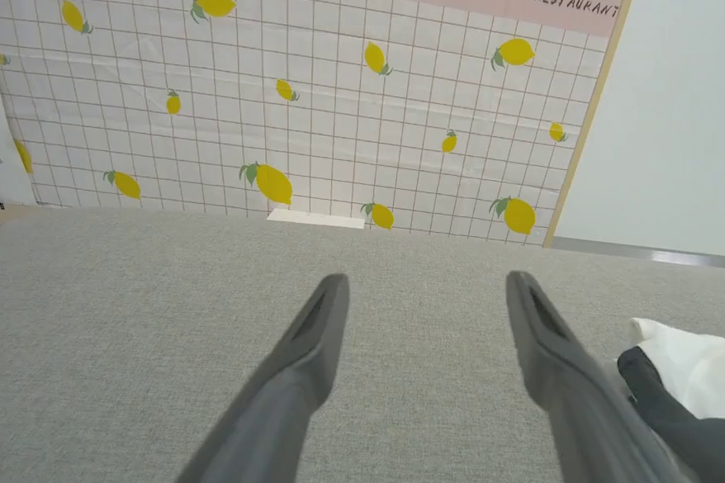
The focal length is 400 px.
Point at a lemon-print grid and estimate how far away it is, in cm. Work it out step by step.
Position in the image: (350, 140)
Endpoints: (0, 77), (581, 124)
Size in the image = √((581 - 0)² + (124 - 77)²) = 583 px
Physical size ≈ 126.8 cm
Depth = focal length · physical size / size in the image = 400 · 126.8 / 583 = 87.0 cm
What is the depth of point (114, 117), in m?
0.870
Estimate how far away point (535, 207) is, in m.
0.993
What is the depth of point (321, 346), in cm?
8.3
